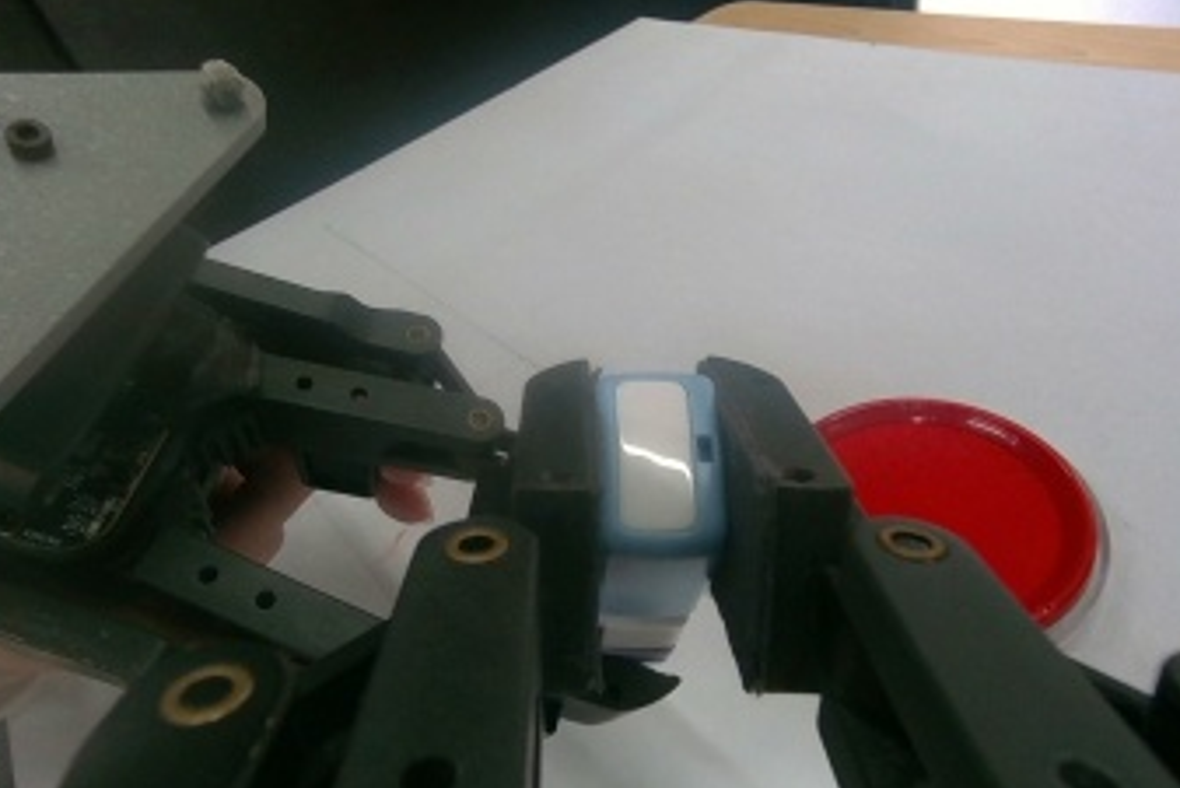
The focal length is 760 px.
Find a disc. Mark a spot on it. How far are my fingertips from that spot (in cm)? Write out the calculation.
Where the fingertips would meet: pixel (640, 425), depth ≈ 11.2 cm
Disc: pixel (957, 488), depth ≈ 19.2 cm
Ahead = object depth − fingertip depth = 19.2 − 11.2 = 8.0 cm
Right of the fingertips ≈ 8.7 cm
Down from the fingertips ≈ 2.1 cm
Straight-line distance = √(ahead² + right² + down²) = √(8.0² + 8.7² + 2.1²) = 12.0 cm
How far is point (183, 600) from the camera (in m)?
0.116
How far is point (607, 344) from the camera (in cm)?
29.1
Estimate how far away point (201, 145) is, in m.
0.096
